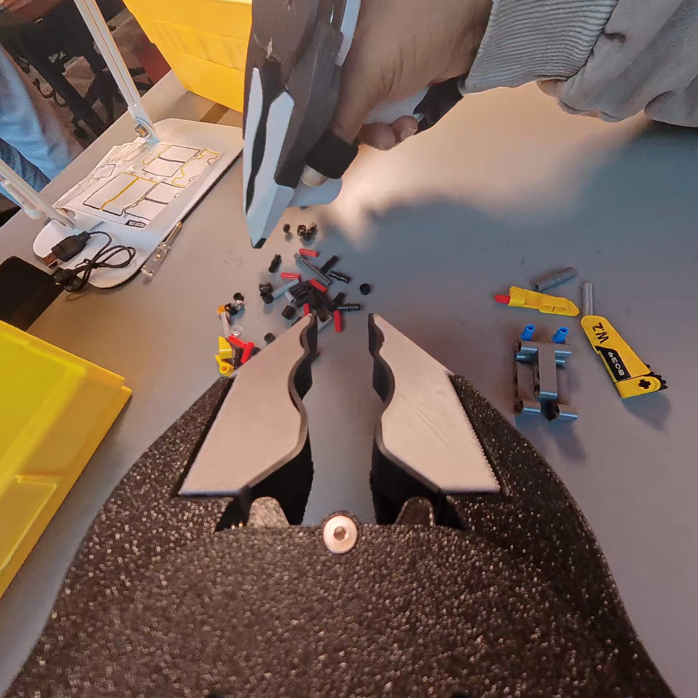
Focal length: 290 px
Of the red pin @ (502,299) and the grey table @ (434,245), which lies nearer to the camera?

the red pin

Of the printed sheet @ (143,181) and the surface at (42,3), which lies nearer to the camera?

the printed sheet @ (143,181)

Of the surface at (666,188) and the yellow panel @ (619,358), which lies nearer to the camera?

the yellow panel @ (619,358)

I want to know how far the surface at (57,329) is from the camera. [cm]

26.1 centimeters

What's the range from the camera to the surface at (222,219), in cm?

27.7 centimeters

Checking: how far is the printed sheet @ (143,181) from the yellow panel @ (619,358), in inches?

16.6 inches

